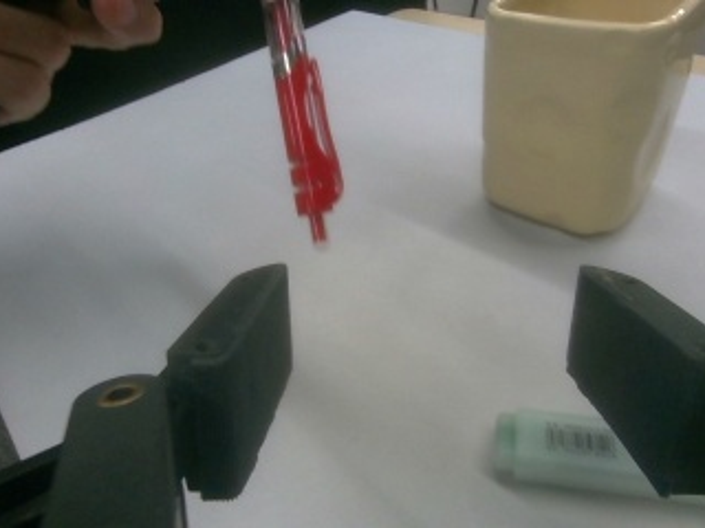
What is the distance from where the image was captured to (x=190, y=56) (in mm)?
567

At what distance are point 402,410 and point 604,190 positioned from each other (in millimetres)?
144

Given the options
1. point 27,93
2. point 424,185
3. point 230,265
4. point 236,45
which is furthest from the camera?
point 236,45

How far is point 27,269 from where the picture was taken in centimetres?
31.0

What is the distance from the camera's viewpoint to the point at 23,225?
13.71 inches

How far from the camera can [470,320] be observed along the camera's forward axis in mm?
227

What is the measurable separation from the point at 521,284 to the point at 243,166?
0.225 metres

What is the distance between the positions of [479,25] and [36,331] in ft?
1.762

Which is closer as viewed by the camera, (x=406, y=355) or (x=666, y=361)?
(x=666, y=361)

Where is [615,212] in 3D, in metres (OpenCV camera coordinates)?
(0.135, -0.027, 0.236)

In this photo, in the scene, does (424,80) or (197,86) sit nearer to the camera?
(424,80)

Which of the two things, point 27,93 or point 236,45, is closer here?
point 27,93

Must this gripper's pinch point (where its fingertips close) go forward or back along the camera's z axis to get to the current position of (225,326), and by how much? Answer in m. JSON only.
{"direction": "back", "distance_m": 0.034}

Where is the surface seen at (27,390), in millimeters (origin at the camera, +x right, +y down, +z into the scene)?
(-155, 61, 240)

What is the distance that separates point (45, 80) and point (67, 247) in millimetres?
158

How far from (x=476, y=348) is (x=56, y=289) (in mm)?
243

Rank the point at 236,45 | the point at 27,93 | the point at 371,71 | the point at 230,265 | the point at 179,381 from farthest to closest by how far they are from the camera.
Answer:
1. the point at 236,45
2. the point at 371,71
3. the point at 230,265
4. the point at 27,93
5. the point at 179,381

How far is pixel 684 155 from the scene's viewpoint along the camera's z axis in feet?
0.964

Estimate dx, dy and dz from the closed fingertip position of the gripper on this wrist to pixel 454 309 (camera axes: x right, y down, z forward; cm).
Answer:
(3.4, 1.6, 12.2)

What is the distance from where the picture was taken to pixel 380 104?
40.7 centimetres

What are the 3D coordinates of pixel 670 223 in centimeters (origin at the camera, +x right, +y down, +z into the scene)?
(17.6, -2.3, 25.2)

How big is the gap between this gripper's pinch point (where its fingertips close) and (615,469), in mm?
103

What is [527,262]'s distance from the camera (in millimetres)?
248

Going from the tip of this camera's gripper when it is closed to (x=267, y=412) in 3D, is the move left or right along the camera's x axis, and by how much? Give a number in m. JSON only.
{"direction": "left", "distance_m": 0.032}

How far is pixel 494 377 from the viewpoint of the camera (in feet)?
0.664

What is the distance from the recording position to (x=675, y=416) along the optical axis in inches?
2.69

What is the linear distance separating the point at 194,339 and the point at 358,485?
130mm
